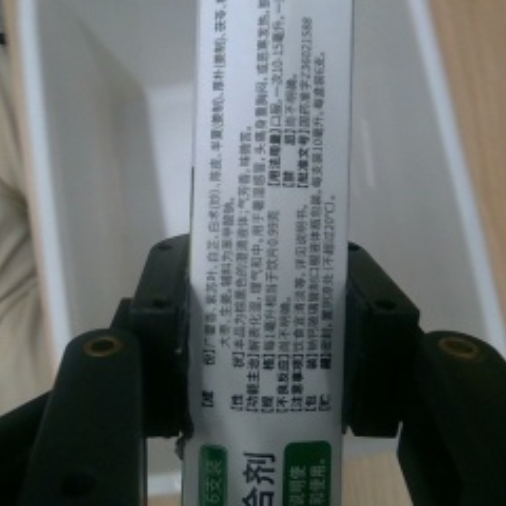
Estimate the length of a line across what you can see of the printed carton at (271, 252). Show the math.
True size ≈ 2.9 cm
Edges: (191, 251), (347, 254)
Apparent size = √((347 − 191)² + (254 − 251)²) = 156 px
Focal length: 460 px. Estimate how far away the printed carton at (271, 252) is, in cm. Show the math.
Depth = focal length × true size ÷ apparent size = 460 × 2.9 ÷ 156 = 8.6 cm
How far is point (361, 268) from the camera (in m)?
0.089
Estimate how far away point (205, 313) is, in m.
0.085
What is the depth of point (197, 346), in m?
0.085
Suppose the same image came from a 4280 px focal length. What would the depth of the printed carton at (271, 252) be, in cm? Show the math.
Depth = focal length × true size ÷ apparent size = 4280 × 2.9 ÷ 156 = 79.6 cm
